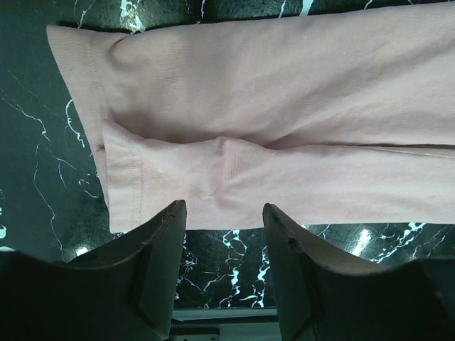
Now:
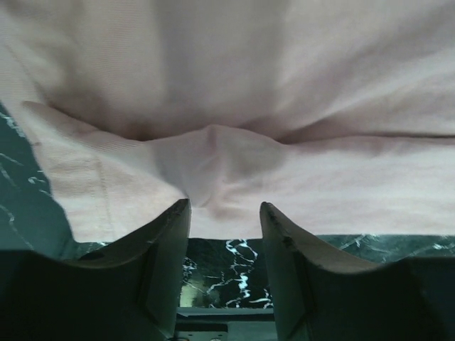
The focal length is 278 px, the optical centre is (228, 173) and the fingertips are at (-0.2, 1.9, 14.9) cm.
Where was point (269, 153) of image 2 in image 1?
[258, 155]
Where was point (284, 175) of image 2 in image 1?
[267, 172]
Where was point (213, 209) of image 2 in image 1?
[217, 200]
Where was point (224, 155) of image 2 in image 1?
[228, 157]
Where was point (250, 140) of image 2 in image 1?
[246, 146]
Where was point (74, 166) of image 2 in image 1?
[124, 165]
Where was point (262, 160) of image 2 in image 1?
[253, 160]
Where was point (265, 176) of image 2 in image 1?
[255, 173]
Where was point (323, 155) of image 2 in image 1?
[292, 157]
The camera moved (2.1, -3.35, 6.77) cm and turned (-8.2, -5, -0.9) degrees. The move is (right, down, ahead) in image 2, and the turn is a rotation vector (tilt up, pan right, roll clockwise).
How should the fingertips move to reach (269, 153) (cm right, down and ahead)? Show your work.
In image 1: (258, 155)
Lens distortion: small
Corrected for the turn = (258, 155) rotated by (8.2, 5, 0.9) degrees = (284, 115)
Parallax in y = 115 − 153 = -38 px
Pixels from centre = 115 − 173 = -58 px
Depth = (focal length × move down − pixels from centre × move ahead) ÷ parallax = (278 × (-3.35) − (-58) × 6.77) ÷ (-38) = (-931.3 − (-392.66)) ÷ (-38) = -538.64 ÷ (-38) = 14.2 cm
Right of the camera = (x − centre x) × depth ÷ focal length = (269 − 228) × 14.2 ÷ 278 = 2.1 cm
Down from the camera = (y − centre y) × depth ÷ focal length = (153 − 173) × 14.2 ÷ 278 = -1.0 cm
From the fingertips = (right, down, depth) − fingertips = (2.1, -1.0, 14.2) − (-0.2, 1.9, 14.9) = (2.3, -2.9, -0.7) cm
Would the fingertips close on that exact spot? no
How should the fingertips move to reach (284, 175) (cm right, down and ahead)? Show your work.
In image 1: (267, 172)
Lens distortion: small
Corrected for the turn = (267, 172) rotated by (8.2, 5, 0.9) degrees = (293, 132)
Parallax in y = 132 − 175 = -43 px
Pixels from centre = 132 − 173 = -41 px
Depth = (focal length × move down − pixels from centre × move ahead) ÷ parallax = (278 × (-3.35) − (-41) × 6.77) ÷ (-43) = (-931.3 − (-277.57)) ÷ (-43) = -653.73 ÷ (-43) = 15.2 cm
Right of the camera = (x − centre x) × depth ÷ focal length = (284 − 228) × 15.2 ÷ 278 = 3.1 cm
Down from the camera = (y − centre y) × depth ÷ focal length = (175 − 173) × 15.2 ÷ 278 = 0.1 cm
From the fingertips = (right, down, depth) − fingertips = (3.1, 0.1, 15.2) − (-0.2, 1.9, 14.9) = (3.3, -1.8, 0.3) cm
Would the fingertips close on that exact spot? no
